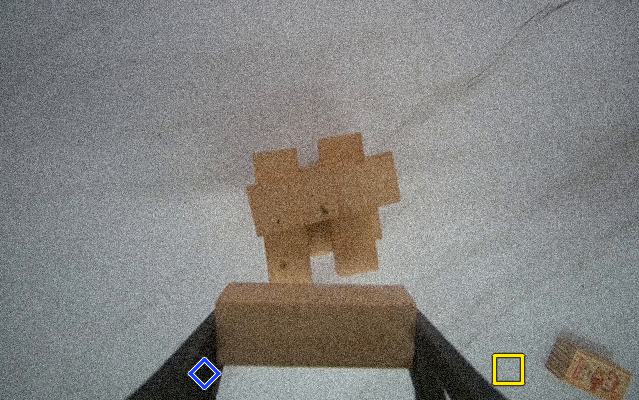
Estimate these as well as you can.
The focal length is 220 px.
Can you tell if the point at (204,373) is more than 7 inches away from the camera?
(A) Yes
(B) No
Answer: (B)
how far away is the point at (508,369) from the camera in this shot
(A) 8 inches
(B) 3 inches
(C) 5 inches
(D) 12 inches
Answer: (A)
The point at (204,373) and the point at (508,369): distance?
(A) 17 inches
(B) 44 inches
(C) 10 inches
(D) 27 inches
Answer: (C)
